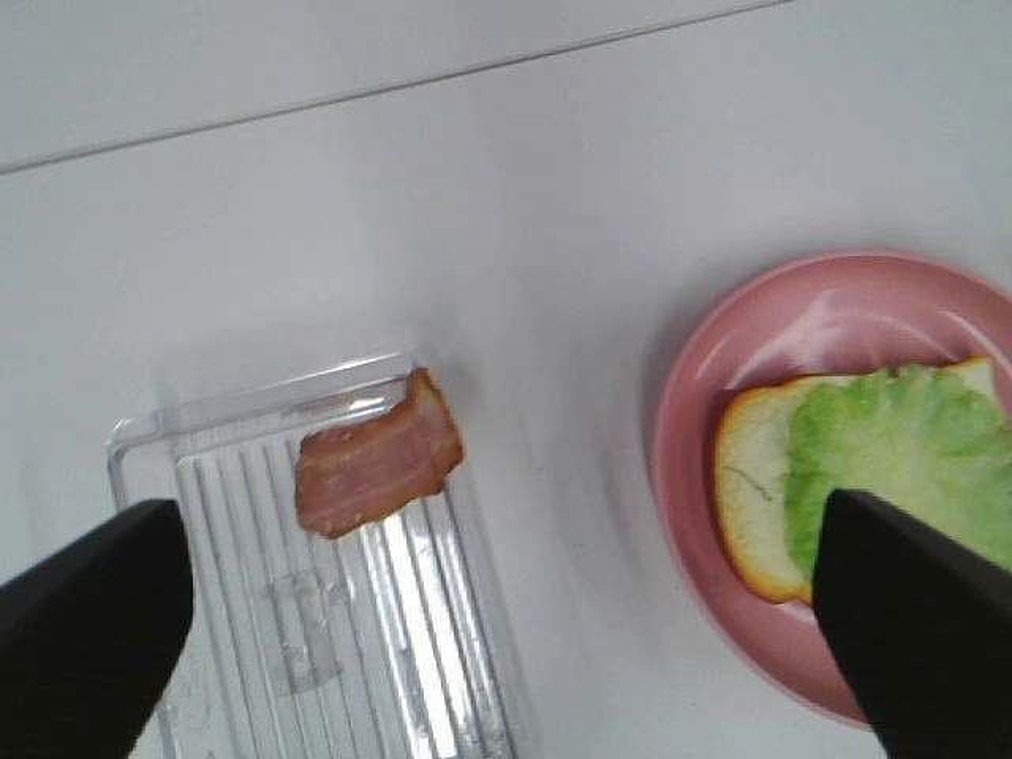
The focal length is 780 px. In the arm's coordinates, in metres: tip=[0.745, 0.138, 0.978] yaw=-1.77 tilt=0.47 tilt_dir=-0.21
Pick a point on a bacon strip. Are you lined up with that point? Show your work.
Bacon strip: at (370, 467)
Spot straight below the gripper: (487, 467)
Offset right in the image ≈ -0.054 m
Offset up in the image ≈ -0.001 m
Image right, in the arm's axes = (cos(yaw), sin(yaw)) = (cos(-1.77), sin(-1.77)) = (-0.198, -0.980)
Image up, in the arm's axes = (-sin(yaw), cos(yaw)) = (0.980, -0.198)
Move = offset right × image right + offset up × image up = -0.054 × (-0.198, -0.980) + (-0.001) × (0.980, -0.198) = (0.010, 0.053) m
Target = tip + move = (0.745, 0.138) + (0.010, 0.053) = (0.755, 0.191) m
Length of the move = √(0.010² + 0.053²) = 0.054 m
Lined up (within 0.02 m)? 0.054 ≥ 0.02, so no
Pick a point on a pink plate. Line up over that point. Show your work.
Pink plate: at (848, 312)
Spot straight below the gripper: (487, 467)
Offset right in the image ≈ 0.172 m
Offset up in the image ≈ 0.078 m
Image right, in the arm's axes = (cos(yaw), sin(yaw)) = (cos(-1.77), sin(-1.77)) = (-0.198, -0.980)
Image up, in the arm's axes = (-sin(yaw), cos(yaw)) = (0.980, -0.198)
Move = offset right × image right + offset up × image up = 0.172 × (-0.198, -0.980) + 0.078 × (0.980, -0.198) = (0.042, -0.184) m
Target = tip + move = (0.745, 0.138) + (0.042, -0.184) = (0.787, -0.046) m
Length of the move = √(0.042² + (-0.184)²) = 0.189 m
Lined up to begin with (within 0.02 m)? 0.189 ≥ 0.02, so no
